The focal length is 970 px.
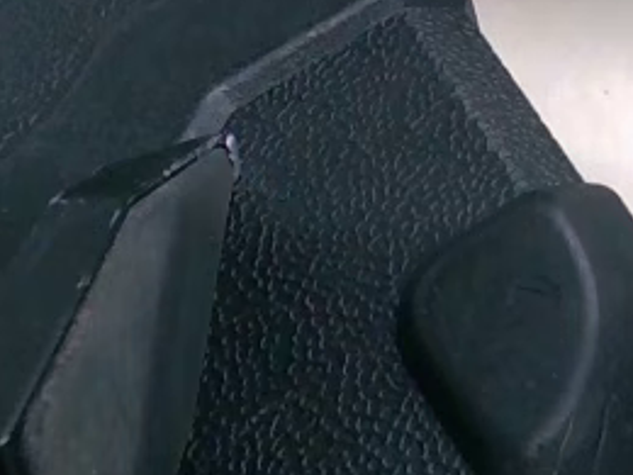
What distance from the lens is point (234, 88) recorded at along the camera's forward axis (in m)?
0.12

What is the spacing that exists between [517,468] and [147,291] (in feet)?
0.12

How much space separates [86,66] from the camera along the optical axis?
0.12 metres

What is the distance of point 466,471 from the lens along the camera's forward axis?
0.09 meters

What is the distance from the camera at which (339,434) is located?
0.10 meters

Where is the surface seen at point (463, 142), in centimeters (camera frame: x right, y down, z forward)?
(1.7, -1.1, 10.8)

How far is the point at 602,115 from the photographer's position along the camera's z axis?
166 millimetres

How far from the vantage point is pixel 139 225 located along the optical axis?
0.08 meters

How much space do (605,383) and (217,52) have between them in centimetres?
6.0

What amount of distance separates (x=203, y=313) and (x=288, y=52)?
1.48 inches

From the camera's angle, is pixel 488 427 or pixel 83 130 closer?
pixel 488 427

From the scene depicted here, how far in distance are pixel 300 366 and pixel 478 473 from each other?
0.83 inches

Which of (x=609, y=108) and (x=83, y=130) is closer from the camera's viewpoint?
(x=83, y=130)

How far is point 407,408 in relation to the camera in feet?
0.32

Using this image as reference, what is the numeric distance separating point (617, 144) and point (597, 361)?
80mm

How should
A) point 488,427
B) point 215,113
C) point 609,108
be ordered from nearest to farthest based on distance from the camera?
point 488,427
point 215,113
point 609,108

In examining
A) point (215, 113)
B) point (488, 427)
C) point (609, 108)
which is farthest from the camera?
point (609, 108)

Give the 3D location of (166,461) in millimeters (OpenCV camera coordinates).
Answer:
(-12, 18, 85)

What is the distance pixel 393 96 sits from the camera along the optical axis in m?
0.11

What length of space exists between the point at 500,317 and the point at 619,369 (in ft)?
0.04

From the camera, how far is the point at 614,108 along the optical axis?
0.546 feet

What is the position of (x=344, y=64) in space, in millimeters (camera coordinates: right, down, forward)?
(3, -21, 115)
